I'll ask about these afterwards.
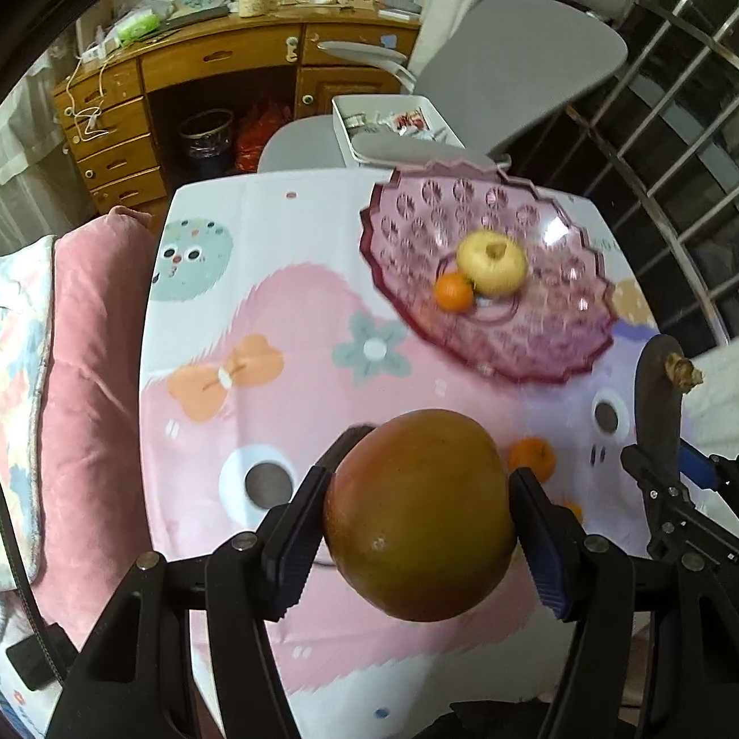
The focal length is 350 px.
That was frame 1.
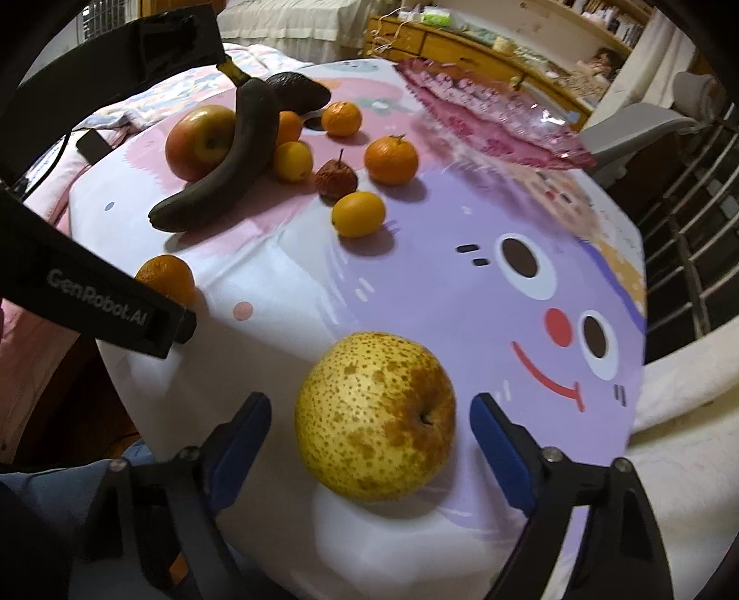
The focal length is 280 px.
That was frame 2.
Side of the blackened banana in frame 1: right.
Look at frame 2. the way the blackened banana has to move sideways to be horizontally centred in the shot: right.
